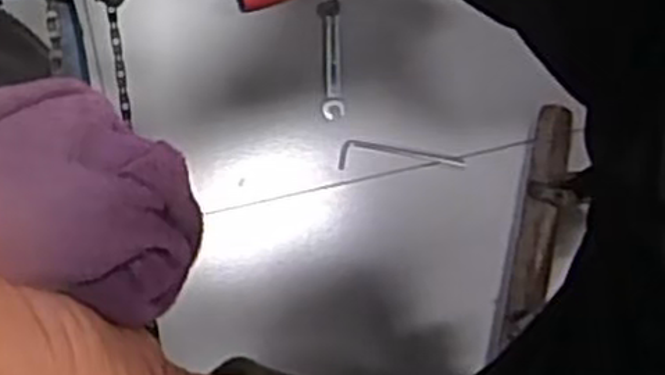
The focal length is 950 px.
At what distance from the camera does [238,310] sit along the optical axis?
88.5cm

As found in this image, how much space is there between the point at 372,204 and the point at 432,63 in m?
0.156

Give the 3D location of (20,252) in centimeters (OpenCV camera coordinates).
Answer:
(-8.1, 1.7, 24.0)

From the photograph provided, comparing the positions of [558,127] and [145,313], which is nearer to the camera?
[145,313]

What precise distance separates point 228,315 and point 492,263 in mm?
252

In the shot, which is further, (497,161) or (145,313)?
(497,161)

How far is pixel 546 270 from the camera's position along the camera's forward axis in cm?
90.8

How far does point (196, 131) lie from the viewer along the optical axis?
35.48 inches

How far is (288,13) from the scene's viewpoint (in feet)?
3.041

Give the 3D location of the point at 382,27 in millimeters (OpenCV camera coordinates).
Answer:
(50, -160, 948)

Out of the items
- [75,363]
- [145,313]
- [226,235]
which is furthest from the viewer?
[226,235]

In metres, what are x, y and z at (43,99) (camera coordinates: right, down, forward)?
(-0.086, -0.026, 0.276)

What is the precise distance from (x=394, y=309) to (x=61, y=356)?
0.685 meters

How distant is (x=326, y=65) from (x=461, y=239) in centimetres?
21.2

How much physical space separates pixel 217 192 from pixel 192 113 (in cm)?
8.0

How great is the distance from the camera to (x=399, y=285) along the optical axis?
909 millimetres

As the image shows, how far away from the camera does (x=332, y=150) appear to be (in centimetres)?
93.0

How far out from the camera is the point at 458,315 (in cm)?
90.4

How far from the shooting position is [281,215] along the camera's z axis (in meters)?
0.906

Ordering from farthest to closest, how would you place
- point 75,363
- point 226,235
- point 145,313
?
point 226,235
point 145,313
point 75,363

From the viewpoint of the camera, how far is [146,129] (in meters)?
0.886

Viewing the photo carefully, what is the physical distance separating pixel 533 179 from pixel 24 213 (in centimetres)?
73.6

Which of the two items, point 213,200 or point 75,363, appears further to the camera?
point 213,200
